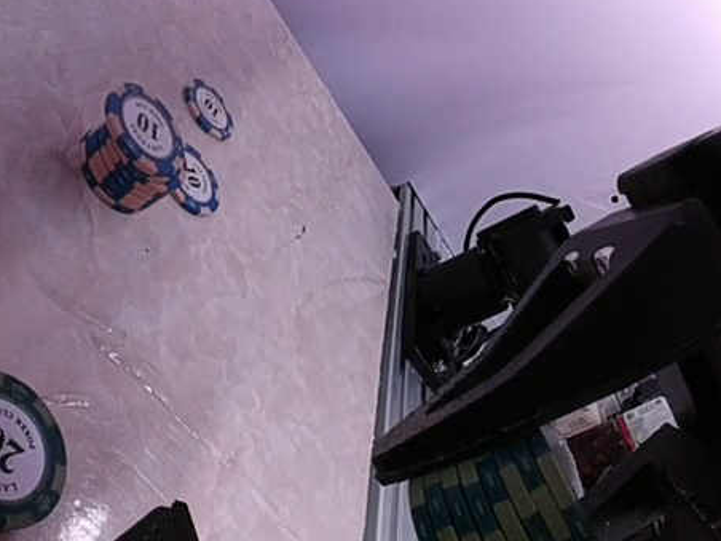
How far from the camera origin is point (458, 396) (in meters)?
0.113

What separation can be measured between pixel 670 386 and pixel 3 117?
226mm

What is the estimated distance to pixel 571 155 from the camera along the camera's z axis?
632 mm

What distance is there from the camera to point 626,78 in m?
0.571

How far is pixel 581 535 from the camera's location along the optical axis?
82 millimetres

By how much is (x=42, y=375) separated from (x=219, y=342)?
0.299 feet

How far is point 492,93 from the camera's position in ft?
1.971

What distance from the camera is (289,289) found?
30.1 cm

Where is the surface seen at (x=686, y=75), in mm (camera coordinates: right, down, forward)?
(379, -230, 557)

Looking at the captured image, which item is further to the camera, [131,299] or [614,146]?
[614,146]

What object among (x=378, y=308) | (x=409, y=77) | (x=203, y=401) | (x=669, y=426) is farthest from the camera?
(x=409, y=77)

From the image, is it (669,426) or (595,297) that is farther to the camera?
(669,426)

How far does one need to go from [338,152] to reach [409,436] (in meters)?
0.408

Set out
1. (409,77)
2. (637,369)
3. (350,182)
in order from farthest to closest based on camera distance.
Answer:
(409,77) > (350,182) > (637,369)

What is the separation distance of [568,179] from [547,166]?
33 mm

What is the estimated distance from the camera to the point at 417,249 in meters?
0.530

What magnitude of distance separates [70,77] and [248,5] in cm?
27.9

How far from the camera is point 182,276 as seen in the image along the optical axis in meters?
0.225

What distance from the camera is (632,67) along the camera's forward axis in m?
0.562

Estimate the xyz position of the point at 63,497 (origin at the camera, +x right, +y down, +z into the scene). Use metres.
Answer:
(-0.082, 0.061, 0.131)

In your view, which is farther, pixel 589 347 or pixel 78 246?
pixel 78 246

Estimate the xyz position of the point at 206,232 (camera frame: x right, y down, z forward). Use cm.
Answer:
(-7.1, -1.7, 25.5)

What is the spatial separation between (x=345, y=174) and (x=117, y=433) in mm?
347
